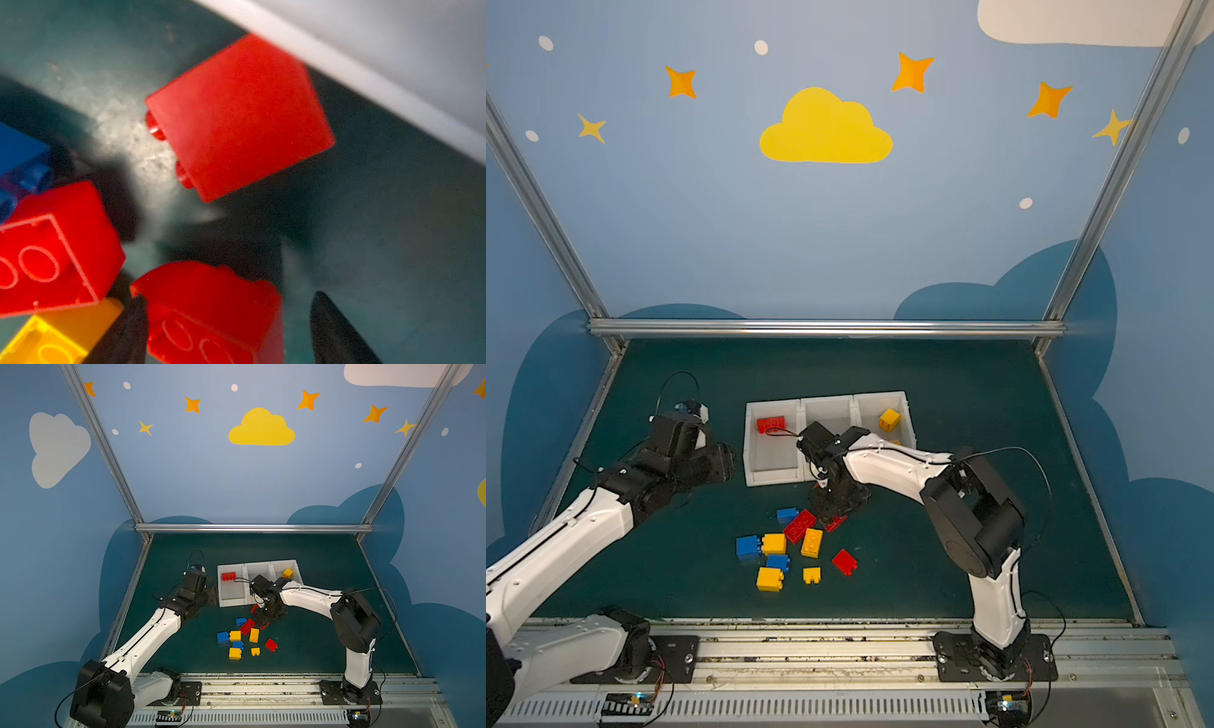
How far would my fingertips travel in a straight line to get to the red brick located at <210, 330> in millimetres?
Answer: Approximately 13 millimeters.
